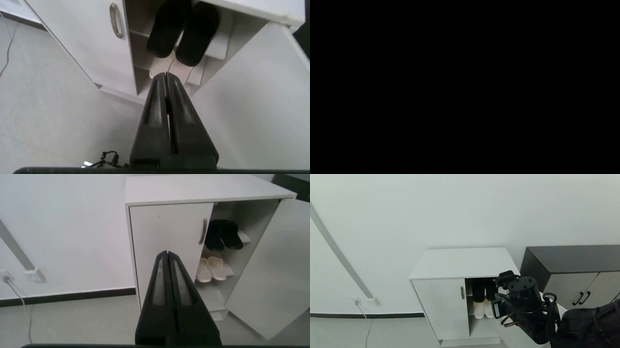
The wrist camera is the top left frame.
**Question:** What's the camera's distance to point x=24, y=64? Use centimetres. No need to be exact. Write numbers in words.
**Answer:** one hundred nine centimetres

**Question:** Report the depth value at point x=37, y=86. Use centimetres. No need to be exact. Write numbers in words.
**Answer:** one hundred three centimetres

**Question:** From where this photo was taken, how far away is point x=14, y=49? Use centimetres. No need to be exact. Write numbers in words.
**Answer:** one hundred thirteen centimetres

